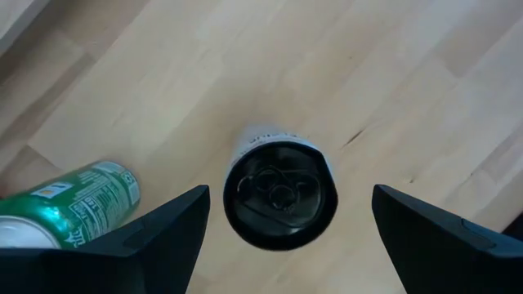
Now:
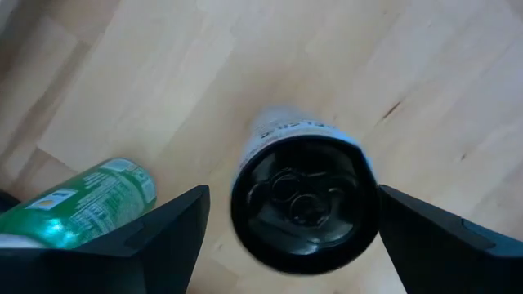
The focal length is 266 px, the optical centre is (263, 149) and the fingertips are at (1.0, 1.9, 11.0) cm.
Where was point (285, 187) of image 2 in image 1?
[266, 179]
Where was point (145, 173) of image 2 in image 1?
[132, 176]
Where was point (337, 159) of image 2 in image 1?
[305, 161]
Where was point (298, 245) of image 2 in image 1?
[274, 226]
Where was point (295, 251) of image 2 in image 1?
[271, 232]
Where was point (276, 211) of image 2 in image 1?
[258, 198]
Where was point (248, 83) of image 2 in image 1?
[232, 102]
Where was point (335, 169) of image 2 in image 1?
[303, 168]
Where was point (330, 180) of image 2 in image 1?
[299, 175]
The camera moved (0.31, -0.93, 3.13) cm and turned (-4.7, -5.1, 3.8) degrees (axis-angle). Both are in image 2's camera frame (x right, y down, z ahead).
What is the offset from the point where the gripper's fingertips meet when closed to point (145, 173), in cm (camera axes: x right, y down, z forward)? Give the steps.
Same point in image 1: (132, 176)
Lens distortion: small
Without the rotation = (132, 176) rotated by (4.7, 5.1, -3.8) degrees = (162, 161)
Shift in x = 162 - 145 = 17 px
Pixels from centre = 162 - 263 = -101 px
Depth = (focal length * move right - pixels from centre * move ahead) / shift = (266 * 0.31 - (-101) * 3.13) / 17 = (82.46 - (-316.13)) / 17 = 398.59 / 17 = 23.4 cm
Right of the camera = (x - centre x) * depth / focal length = (145 - 263) * 23.4 / 266 = -10.4 cm
Down from the camera = (y - centre y) * depth / focal length = (173 - 149) * 23.4 / 266 = 2.1 cm
From the fingertips = (right, down, depth) - fingertips = (-10.4, 2.1, 23.4) - (1.0, 1.9, 11.0) = (-11.4, 0.2, 12.4) cm
Would the fingertips close on that exact spot? no
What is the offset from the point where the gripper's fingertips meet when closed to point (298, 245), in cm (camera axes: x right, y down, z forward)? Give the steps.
Same point in image 1: (274, 226)
Lens distortion: small
Without the rotation = (274, 226) rotated by (4.7, 5.1, -3.8) degrees = (302, 202)
Shift in y = 202 - 245 = -43 px
Pixels from centre = 202 - 149 = 53 px
Depth = (focal length * move down - pixels from centre * move ahead) / shift = (266 * (-0.93) - 53 * 3.13) / (-43) = (-247.38 - 165.89) / (-43) = -413.27 / (-43) = 9.6 cm
Right of the camera = (x - centre x) * depth / focal length = (298 - 263) * 9.6 / 266 = 1.3 cm
Down from the camera = (y - centre y) * depth / focal length = (245 - 149) * 9.6 / 266 = 3.5 cm
From the fingertips = (right, down, depth) - fingertips = (1.3, 3.5, 9.6) - (1.0, 1.9, 11.0) = (0.3, 1.6, -1.4) cm
Would the fingertips close on that exact spot? maybe
